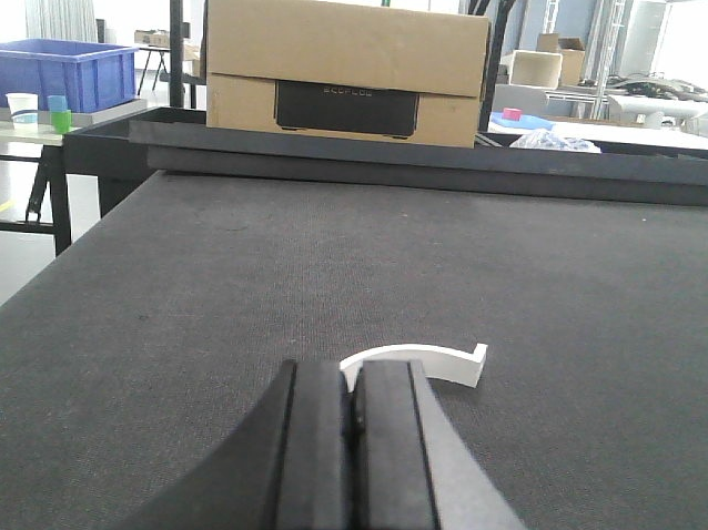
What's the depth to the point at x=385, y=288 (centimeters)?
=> Depth: 55 centimeters.
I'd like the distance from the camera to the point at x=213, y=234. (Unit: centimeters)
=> Estimated at 66 centimeters.
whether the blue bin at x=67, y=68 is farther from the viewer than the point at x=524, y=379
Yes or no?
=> Yes
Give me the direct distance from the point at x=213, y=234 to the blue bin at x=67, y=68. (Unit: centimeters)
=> ~100 centimeters
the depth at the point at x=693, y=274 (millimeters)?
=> Estimated at 677 millimeters.
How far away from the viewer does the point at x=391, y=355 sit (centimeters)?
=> That's 41 centimeters.
